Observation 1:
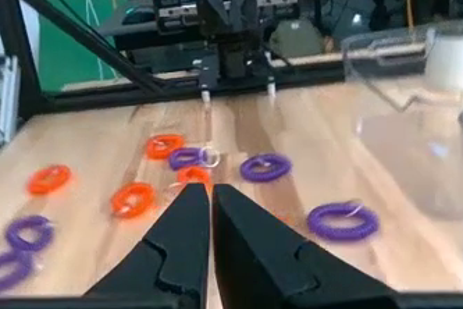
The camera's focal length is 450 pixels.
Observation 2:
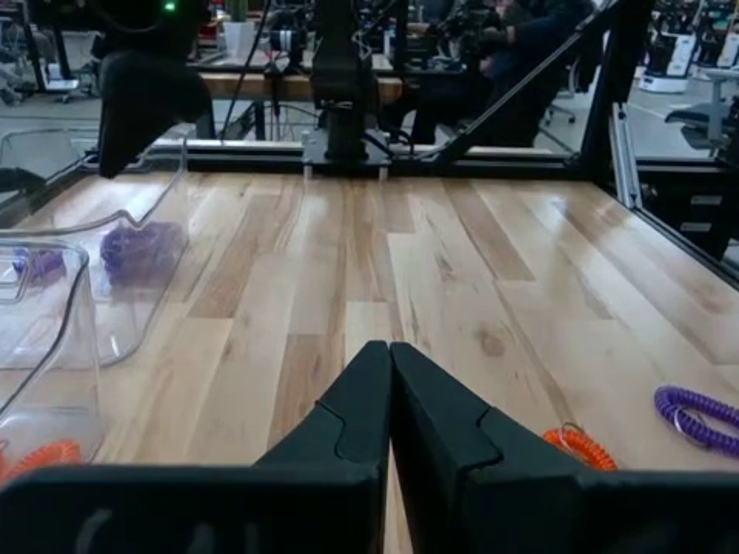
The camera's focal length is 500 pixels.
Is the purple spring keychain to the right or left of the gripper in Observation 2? left
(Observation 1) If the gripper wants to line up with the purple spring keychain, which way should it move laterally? right
